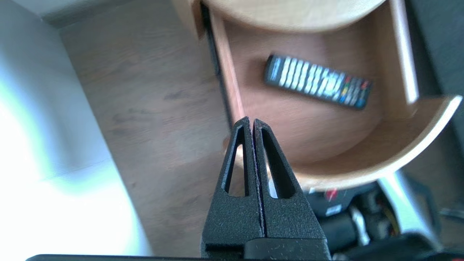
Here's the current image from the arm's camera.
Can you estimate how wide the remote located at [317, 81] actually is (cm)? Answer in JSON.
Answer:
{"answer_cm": 5}
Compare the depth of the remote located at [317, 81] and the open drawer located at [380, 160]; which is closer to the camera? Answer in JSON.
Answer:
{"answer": "open drawer"}
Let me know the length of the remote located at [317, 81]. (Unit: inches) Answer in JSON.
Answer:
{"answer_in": 7}
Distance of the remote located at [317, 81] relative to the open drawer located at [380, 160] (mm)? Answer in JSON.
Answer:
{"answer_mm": 156}
